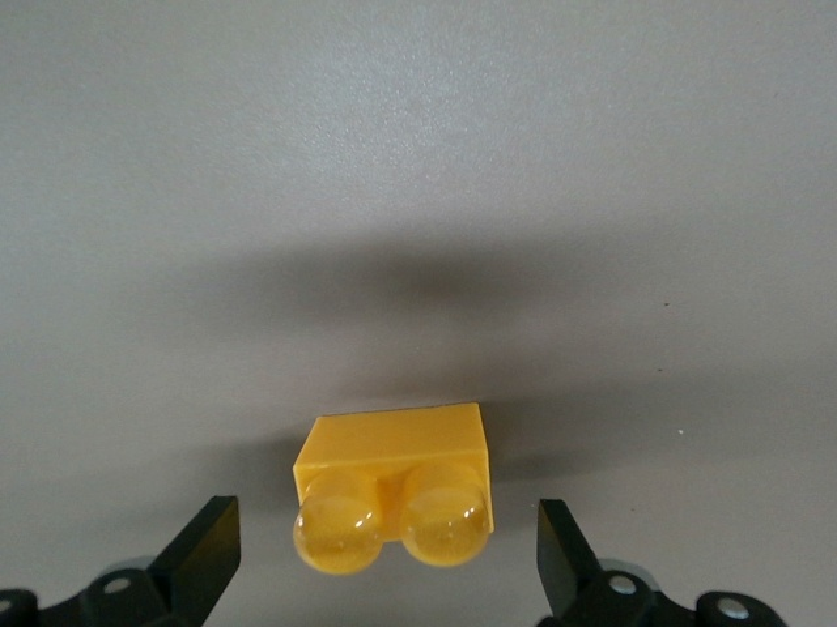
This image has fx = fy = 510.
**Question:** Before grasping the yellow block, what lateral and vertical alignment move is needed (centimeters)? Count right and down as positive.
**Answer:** (0, -1)

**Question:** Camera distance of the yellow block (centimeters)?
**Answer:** 16

